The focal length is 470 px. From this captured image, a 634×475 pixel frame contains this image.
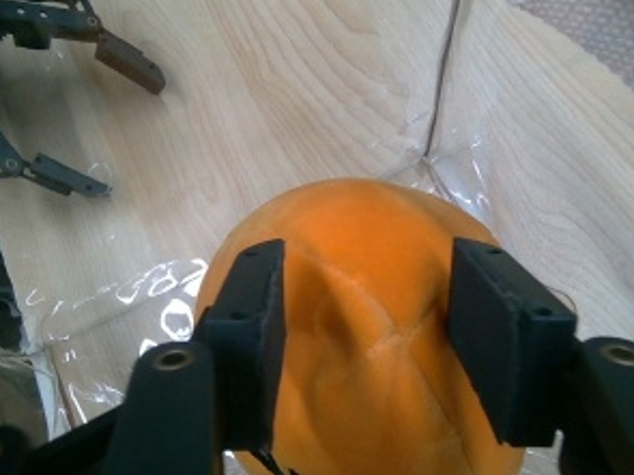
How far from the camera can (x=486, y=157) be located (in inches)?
9.90

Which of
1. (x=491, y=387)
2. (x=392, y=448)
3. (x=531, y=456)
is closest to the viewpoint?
(x=491, y=387)

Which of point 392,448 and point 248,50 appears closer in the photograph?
point 392,448

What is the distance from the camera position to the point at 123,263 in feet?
0.87

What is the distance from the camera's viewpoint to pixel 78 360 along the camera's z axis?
252 millimetres

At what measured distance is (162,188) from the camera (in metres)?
0.28

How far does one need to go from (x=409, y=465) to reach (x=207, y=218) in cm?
19.4

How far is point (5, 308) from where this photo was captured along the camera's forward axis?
34.5cm

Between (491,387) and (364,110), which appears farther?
(364,110)

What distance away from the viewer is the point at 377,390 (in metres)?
0.09

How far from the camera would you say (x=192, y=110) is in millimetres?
286

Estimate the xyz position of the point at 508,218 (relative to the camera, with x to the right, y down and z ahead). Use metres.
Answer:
(0.100, -0.010, 0.241)

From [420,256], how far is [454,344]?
0.02 m

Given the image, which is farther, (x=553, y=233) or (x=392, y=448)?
(x=553, y=233)

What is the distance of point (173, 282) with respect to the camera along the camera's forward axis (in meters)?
0.26

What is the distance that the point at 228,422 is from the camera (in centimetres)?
7.2

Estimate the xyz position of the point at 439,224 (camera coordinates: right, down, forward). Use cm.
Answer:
(3.0, -0.3, 11.2)

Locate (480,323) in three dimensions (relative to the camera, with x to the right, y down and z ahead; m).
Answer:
(0.028, 0.015, 0.080)

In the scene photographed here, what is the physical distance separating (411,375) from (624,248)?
199 millimetres

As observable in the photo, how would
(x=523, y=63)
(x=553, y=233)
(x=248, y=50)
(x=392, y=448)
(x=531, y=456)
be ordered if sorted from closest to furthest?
1. (x=392, y=448)
2. (x=531, y=456)
3. (x=553, y=233)
4. (x=523, y=63)
5. (x=248, y=50)

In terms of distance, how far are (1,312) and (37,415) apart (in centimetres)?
9.0

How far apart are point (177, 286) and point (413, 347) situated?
0.20 metres

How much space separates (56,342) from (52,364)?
11 mm
